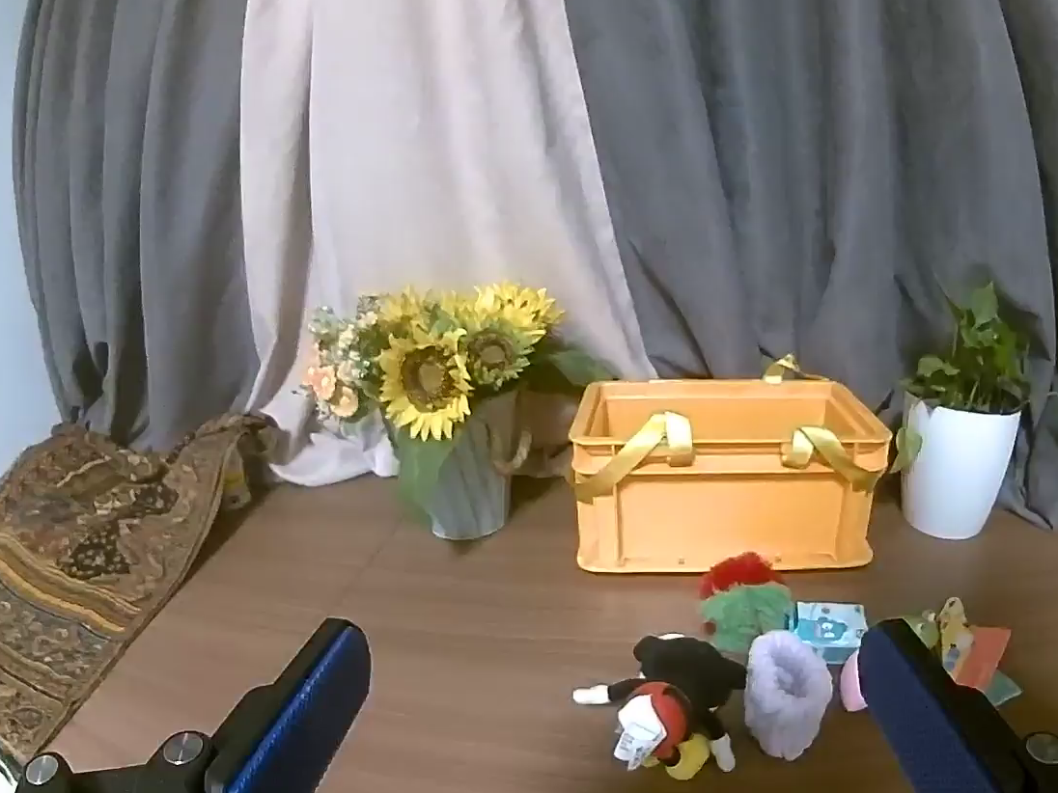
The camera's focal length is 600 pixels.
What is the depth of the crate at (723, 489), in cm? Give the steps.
Real span ≈ 29.1 cm
Edge pixels: (568, 480), (885, 472)
Span in the image = √((885 - 568)² + (480 - 472)²) = 317 px
Depth = focal length × real span / span in the image = 600 × 29.1 / 317 = 55.1 cm
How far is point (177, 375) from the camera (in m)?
0.710
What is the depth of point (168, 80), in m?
0.548
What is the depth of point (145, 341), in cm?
67.1
